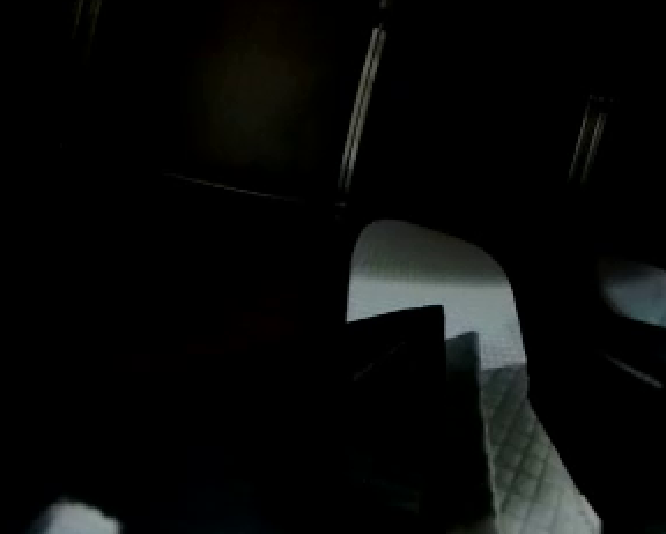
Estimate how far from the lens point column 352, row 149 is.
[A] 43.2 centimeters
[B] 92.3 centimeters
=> A
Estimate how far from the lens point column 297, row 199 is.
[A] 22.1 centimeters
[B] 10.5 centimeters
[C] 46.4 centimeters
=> C
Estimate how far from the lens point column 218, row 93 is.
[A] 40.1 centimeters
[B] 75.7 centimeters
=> A
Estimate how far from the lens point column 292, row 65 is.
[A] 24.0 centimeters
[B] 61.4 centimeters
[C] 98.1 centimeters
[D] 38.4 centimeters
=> D
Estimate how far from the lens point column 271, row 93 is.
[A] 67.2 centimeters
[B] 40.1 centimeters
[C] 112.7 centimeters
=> B
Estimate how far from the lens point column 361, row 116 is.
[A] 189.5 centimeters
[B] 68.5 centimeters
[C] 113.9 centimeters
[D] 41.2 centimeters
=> D
